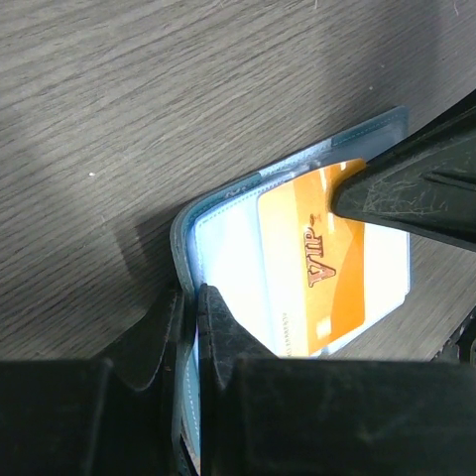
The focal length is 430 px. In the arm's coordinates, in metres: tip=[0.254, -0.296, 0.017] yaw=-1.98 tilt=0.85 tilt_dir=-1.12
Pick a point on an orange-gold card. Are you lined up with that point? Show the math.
Orange-gold card: at (313, 242)
Spot straight below the gripper: (177, 287)
Error right in the picture ≈ 0.061 m
Error up in the picture ≈ 0.009 m
Picture right, in the arm's axes = (cos(yaw), sin(yaw)) = (cos(-1.98), sin(-1.98)) = (-0.398, -0.917)
Picture up, in the arm's axes = (-sin(yaw), cos(yaw)) = (0.917, -0.398)
Move = error right * picture right + error up * picture up = 0.061 * (-0.398, -0.917) + 0.009 * (0.917, -0.398) = (-0.016, -0.060) m
New position = tip + move = (0.254, -0.296) + (-0.016, -0.060) = (0.238, -0.356) m
Distance to move = sqrt((-0.016)^2 + (-0.060)^2) = 0.062 m
Lined up (within 0.02 m)? 0.062 >= 0.02, so no
